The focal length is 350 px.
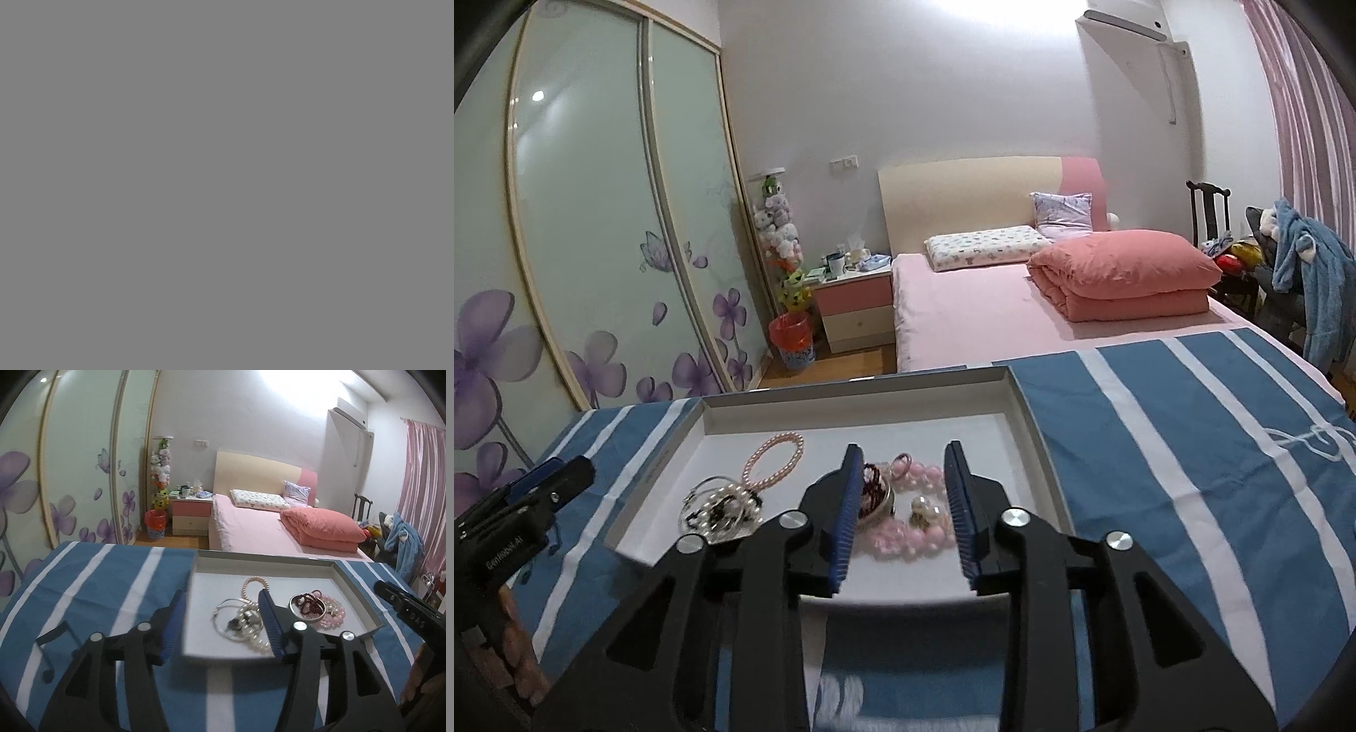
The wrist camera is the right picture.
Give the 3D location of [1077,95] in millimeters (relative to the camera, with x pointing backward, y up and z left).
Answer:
(-1586, 1821, -1168)

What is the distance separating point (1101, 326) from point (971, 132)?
59.90 inches

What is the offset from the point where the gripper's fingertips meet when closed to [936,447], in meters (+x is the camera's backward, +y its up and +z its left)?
(-0.148, -0.030, -0.024)

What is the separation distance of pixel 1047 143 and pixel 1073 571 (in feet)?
8.007

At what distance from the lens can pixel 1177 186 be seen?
71.69 inches

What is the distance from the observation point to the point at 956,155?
72.72 inches

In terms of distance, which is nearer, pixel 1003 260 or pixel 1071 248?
pixel 1071 248

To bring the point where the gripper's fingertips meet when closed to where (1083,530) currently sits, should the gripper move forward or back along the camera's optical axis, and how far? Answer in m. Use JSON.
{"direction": "forward", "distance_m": 0.055}

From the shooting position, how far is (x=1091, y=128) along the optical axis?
169.9 cm

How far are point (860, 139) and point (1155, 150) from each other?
7.121ft

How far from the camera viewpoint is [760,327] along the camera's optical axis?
2.067 meters

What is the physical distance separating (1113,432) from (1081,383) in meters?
0.076

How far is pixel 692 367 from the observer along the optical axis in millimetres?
1357

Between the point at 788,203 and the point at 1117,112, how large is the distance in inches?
92.88

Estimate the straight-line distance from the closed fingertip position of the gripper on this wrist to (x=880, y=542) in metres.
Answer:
0.106

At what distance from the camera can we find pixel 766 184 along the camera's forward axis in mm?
1741

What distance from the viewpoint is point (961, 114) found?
1.711 metres

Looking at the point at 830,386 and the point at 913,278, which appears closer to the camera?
the point at 830,386

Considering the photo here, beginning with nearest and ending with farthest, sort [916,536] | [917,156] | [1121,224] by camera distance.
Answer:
1. [916,536]
2. [917,156]
3. [1121,224]

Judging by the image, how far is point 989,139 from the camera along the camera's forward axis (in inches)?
70.39

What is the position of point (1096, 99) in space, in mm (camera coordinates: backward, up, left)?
(-1584, 1832, -1328)

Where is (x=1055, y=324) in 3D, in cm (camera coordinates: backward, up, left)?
(-109.0, 13.6, -50.6)

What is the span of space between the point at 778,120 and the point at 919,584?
2.391 metres

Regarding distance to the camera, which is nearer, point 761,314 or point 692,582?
point 692,582

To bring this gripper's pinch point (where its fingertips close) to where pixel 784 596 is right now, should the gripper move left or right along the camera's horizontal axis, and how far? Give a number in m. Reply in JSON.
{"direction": "left", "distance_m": 0.023}

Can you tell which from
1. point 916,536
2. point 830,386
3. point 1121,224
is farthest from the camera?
point 1121,224

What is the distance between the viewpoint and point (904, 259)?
2.005m
